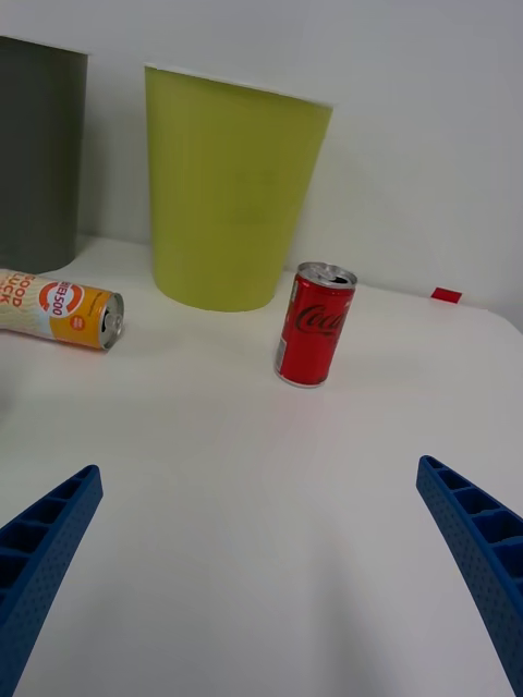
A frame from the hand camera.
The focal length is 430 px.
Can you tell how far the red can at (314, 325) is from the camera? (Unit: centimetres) The red can at (314, 325) has a depth from the camera of 35.7 centimetres.
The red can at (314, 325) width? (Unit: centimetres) To fit around the red can at (314, 325), the fingers should spread 5.0 centimetres.
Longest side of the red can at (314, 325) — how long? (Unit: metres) Tip to tip, the red can at (314, 325) measures about 0.111 metres.
